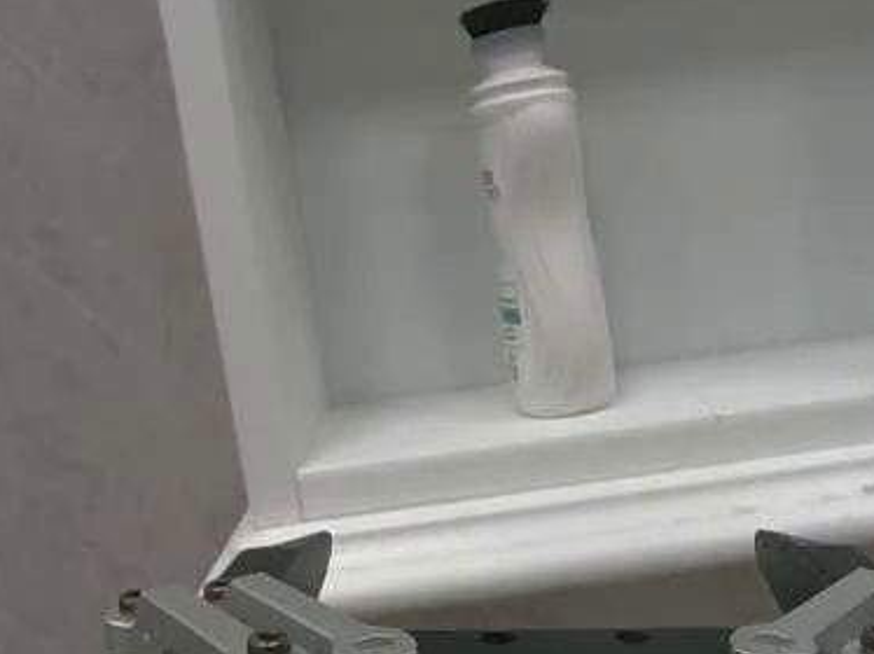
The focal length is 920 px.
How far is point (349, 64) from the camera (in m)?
0.380
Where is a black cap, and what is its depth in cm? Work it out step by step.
Pixel: (503, 15)
Edge pixels: (464, 24), (548, 5)
Size in the image = sqrt((548 - 464)**2 + (24 - 5)**2) = 86 px
Actual size ~ 3.0 cm
Distance = focal length * actual size / size in the image = 920 * 3.0 / 86 = 32.1 cm
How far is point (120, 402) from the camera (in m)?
0.406
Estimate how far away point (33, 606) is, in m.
0.420
